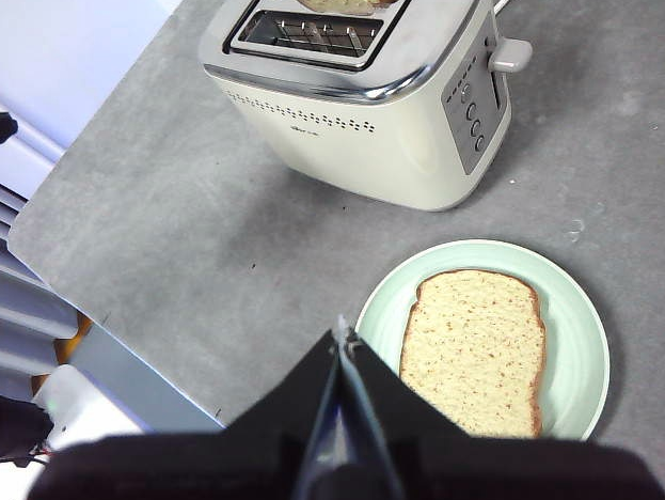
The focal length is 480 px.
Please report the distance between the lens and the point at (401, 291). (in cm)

Its depth is about 45cm.

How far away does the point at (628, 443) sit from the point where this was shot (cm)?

It's 34cm away.

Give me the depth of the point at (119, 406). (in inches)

Its depth is about 22in.

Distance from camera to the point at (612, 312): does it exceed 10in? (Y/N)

Y

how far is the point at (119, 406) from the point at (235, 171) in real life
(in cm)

I'd say 32cm.

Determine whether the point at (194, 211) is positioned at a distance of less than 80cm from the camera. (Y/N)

Y

